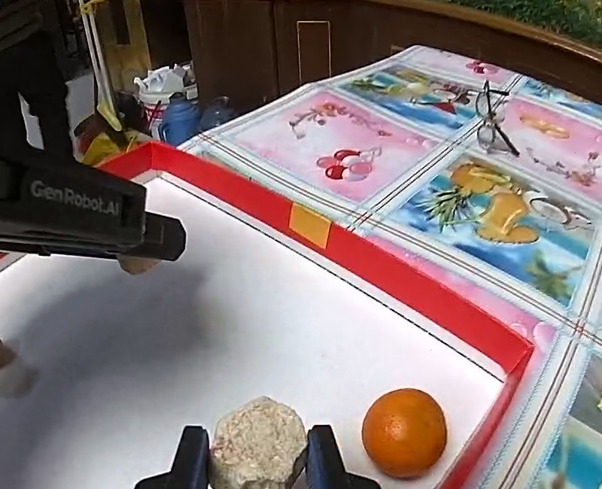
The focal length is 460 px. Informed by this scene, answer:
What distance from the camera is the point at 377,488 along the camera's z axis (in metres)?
0.088

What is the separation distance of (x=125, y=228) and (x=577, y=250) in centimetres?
26.3

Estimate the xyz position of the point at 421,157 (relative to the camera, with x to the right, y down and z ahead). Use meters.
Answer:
(0.090, -0.067, 0.337)

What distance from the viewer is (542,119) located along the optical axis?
1.296ft

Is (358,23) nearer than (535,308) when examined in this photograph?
No

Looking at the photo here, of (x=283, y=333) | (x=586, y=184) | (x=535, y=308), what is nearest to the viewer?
(x=283, y=333)

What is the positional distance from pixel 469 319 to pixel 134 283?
0.156m

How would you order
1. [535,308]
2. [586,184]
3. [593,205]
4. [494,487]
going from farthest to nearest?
[586,184] > [593,205] > [535,308] > [494,487]

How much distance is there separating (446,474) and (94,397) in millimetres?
140

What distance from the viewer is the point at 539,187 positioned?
312mm

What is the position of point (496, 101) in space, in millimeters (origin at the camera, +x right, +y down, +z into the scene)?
(194, -147, 419)

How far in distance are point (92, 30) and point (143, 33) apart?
22.2cm

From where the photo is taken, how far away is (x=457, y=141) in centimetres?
36.2

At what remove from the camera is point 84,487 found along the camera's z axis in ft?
0.444

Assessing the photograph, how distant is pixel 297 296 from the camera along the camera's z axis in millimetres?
212

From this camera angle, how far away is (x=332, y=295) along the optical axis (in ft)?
0.699

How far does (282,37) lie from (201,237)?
1.208m

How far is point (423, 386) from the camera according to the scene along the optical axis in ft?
0.580

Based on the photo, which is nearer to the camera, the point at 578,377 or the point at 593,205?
the point at 578,377

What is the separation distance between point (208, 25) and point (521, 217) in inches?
55.16

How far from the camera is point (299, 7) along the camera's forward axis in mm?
1225

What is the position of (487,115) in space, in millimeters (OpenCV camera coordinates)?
(174, -125, 398)

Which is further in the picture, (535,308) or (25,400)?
(535,308)
